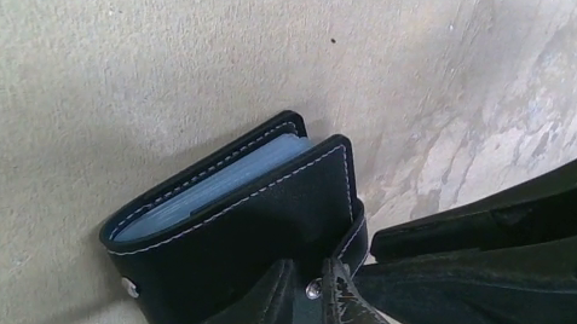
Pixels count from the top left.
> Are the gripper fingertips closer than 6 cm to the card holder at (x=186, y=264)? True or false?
true
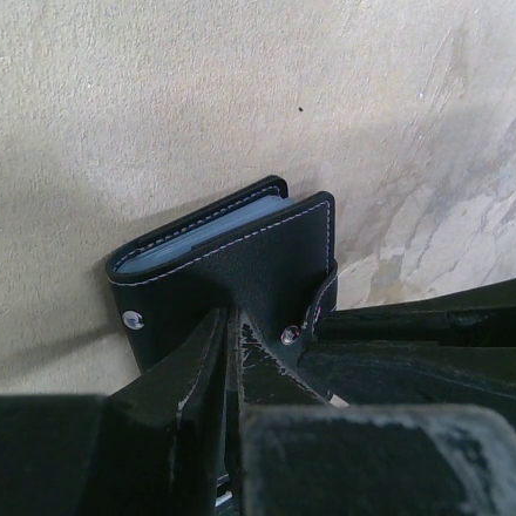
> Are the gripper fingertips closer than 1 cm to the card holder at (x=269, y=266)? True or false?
false
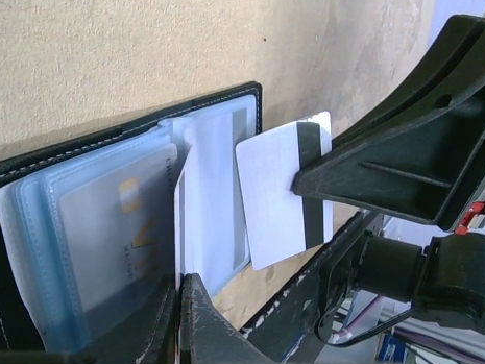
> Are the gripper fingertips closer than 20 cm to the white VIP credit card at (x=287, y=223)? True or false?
true
